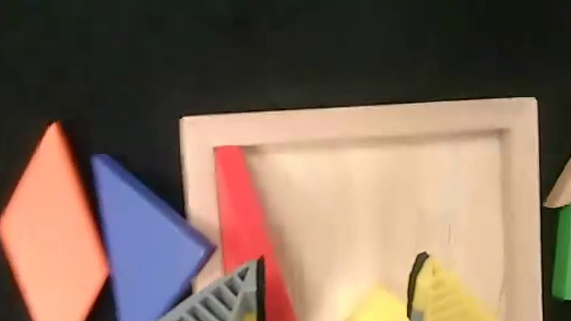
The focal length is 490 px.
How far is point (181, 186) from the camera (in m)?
0.16
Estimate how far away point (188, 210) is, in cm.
16.2
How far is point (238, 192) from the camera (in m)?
0.16
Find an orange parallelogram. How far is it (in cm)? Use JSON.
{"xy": [52, 242], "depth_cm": 15.4}
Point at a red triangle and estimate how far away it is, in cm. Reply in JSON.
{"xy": [242, 212], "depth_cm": 16.0}
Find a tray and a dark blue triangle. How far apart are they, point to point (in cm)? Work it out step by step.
Tray: pixel (357, 120), depth ~ 17.0 cm
Dark blue triangle: pixel (144, 245), depth ~ 15.4 cm
Gap in the image plane ~ 8.0 cm
Depth gap = 17.0 - 15.4 = 1.6 cm
Straight-line distance = sqrt(gap in the image plane**2 + depth gap**2) = sqrt(8.0**2 + 1.6**2) = 8.2 cm
